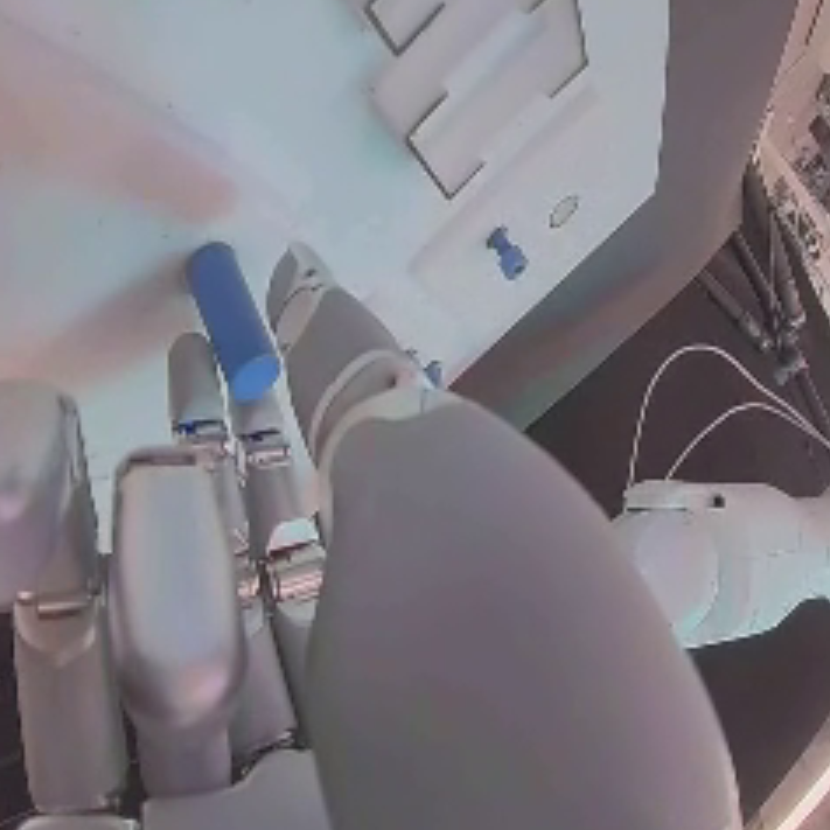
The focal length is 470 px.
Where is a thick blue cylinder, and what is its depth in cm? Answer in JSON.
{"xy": [243, 341], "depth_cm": 12.5}
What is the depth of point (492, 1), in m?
0.109
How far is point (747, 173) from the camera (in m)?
0.539
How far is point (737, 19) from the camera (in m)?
0.182
